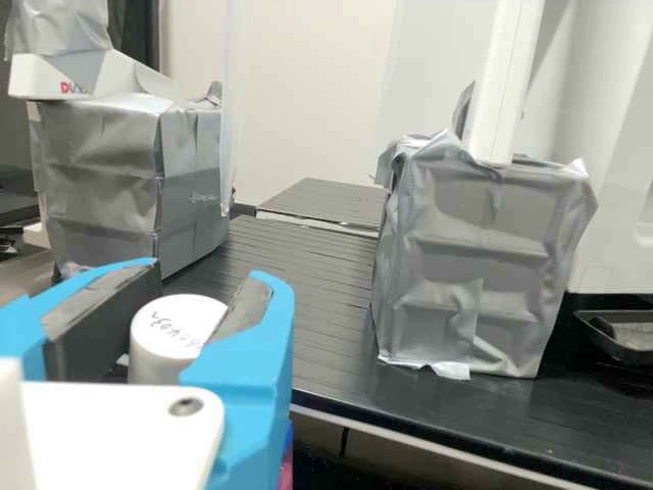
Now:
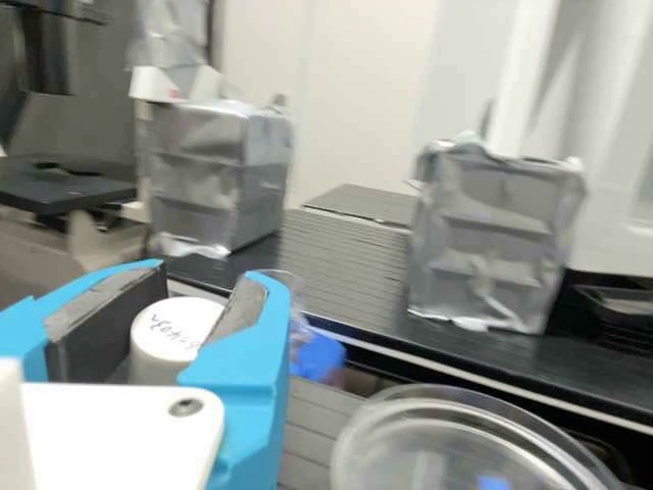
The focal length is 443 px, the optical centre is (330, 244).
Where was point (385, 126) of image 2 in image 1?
[349, 112]
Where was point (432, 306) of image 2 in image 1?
[404, 350]
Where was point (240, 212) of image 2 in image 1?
[162, 236]
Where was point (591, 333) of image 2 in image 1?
[596, 368]
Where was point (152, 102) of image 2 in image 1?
[36, 100]
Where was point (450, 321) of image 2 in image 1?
[427, 366]
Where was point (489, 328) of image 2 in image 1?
[475, 373]
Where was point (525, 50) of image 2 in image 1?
[514, 21]
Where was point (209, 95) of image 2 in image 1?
[121, 88]
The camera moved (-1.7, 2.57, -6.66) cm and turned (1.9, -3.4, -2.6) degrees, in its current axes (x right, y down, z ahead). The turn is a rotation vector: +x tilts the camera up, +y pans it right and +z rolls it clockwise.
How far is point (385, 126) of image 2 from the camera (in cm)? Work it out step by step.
Same point in image 1: (349, 112)
Lens distortion: small
Corrected for the turn = (349, 112) rotated by (-1.9, 3.4, 2.6) degrees = (381, 129)
Disparity in x = 381 - 385 = -4 px, too small to triangulate
Depth ≈ 109.3 cm
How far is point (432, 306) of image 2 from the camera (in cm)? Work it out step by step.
Same point in image 1: (404, 350)
Lens distortion: small
Corrected for the turn = (404, 350) rotated by (-1.9, 3.4, 2.6) degrees = (427, 371)
Disparity in y = 371 - 306 = 65 px
Pixels from centre = 371 - 244 = 127 px
Depth = (focal length * move down - pixels from centre * move ahead) / disparity = (443 * 2.57 - 127 * (-6.66)) / 65 = (1138.51 - (-845.82)) / 65 = 1984.33 / 65 = 30.5 cm
